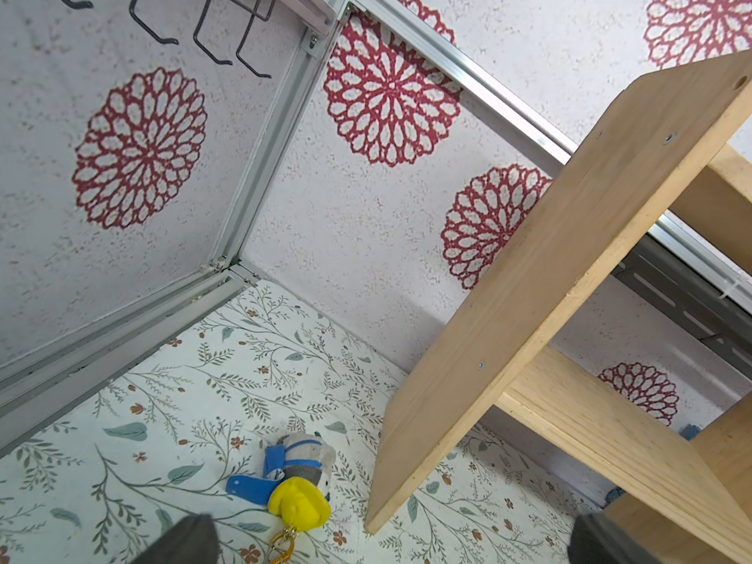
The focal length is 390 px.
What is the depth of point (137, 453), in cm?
33.9
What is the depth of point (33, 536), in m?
0.262
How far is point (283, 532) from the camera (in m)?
0.354
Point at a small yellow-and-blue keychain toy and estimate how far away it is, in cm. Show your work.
Location: (290, 487)
Endpoints: (228, 478), (305, 531)
Span in pixels = sqrt((305 - 228)**2 + (531 - 478)**2) = 93 px
True span ~ 8.4 cm
Depth = focal length * true span / span in pixels = 390 * 8.4 / 93 = 35.2 cm
